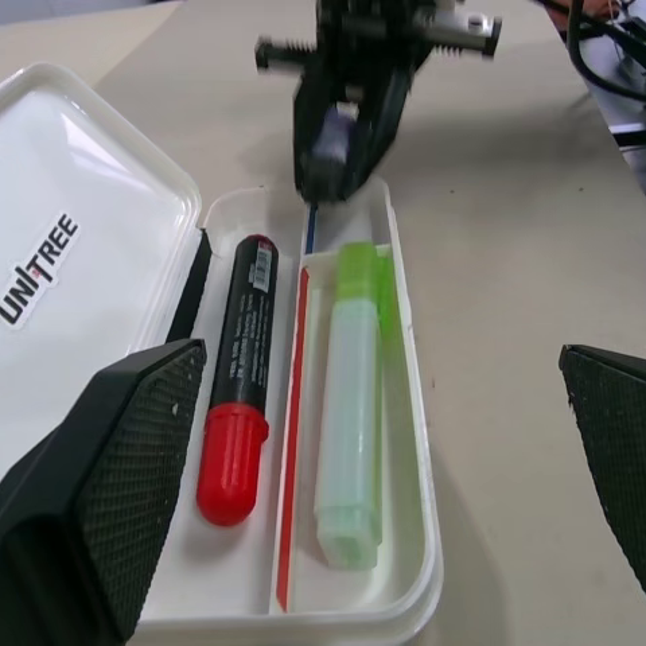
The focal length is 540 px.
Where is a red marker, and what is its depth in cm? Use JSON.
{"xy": [237, 382], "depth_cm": 18.3}
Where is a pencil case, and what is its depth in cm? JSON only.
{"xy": [47, 256], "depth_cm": 19.0}
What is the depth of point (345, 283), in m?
0.212
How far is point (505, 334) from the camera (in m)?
0.200
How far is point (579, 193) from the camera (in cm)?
25.9
